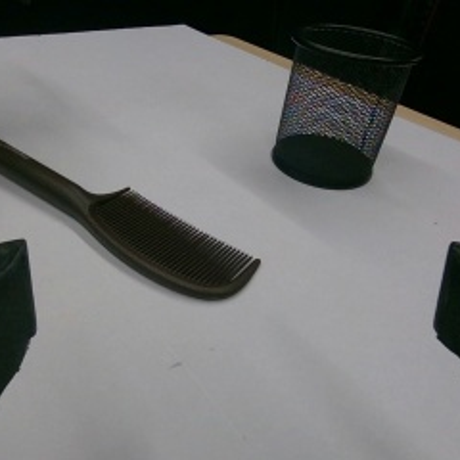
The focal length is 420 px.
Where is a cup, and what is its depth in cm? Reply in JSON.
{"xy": [344, 104], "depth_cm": 28.5}
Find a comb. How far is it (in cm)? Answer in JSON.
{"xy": [119, 219], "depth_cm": 25.3}
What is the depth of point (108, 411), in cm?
16.7
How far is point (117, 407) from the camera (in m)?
0.168
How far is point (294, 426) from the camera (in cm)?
16.8
